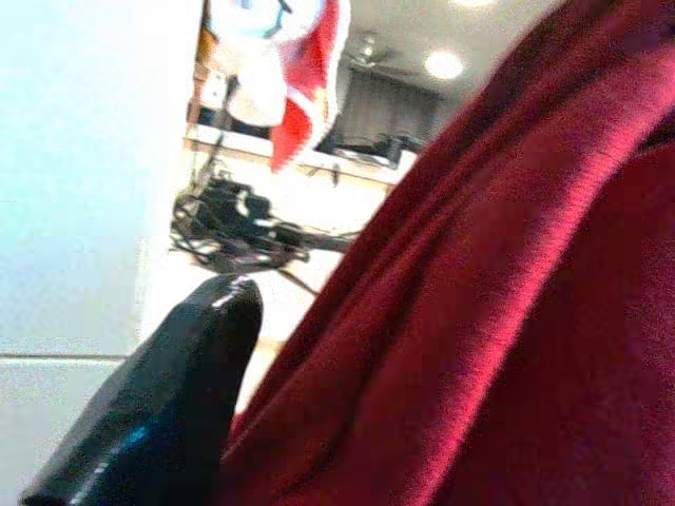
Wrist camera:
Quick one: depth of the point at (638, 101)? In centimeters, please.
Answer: ~6.1 cm
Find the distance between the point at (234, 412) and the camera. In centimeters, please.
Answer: ~8.2 cm
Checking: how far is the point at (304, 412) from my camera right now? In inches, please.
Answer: ~2.7 in
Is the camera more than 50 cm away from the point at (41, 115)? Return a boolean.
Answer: false
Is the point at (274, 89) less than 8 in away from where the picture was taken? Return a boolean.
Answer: false
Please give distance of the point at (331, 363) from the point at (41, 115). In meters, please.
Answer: ~0.235 m
